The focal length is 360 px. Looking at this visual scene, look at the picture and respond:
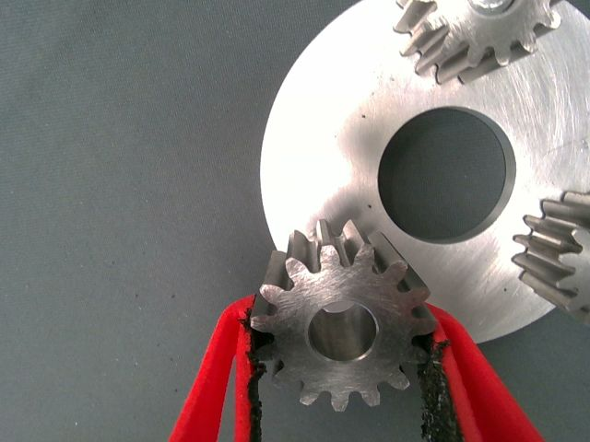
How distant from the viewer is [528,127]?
12.7cm

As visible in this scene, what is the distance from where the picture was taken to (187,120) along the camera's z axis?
13.9 cm

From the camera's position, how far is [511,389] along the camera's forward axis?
0.16 m

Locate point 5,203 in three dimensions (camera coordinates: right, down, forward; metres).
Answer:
(-0.123, -0.009, 0.147)

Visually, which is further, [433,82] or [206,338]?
[206,338]

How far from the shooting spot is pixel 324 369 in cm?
8.1

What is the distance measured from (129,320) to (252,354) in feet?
0.34

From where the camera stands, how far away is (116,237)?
0.15 metres

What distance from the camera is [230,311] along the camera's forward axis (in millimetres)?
85

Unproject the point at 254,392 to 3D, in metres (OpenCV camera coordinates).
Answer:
(-0.009, 0.034, 0.072)

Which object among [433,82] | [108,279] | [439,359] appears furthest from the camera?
[108,279]

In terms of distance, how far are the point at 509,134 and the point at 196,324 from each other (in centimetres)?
14.5

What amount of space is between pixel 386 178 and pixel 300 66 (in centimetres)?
5.2

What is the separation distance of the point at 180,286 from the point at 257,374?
87mm

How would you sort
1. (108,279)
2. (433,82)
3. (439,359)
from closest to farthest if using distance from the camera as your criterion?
(439,359)
(433,82)
(108,279)

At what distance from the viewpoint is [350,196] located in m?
0.13

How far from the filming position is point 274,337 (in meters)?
0.08

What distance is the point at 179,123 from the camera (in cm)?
13.9

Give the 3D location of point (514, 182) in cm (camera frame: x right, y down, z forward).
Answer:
(7.9, -1.5, 13.1)

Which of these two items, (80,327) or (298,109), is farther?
(80,327)

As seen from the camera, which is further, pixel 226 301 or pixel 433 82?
pixel 226 301

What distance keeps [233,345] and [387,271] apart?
37 mm

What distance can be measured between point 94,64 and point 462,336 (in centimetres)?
15.5
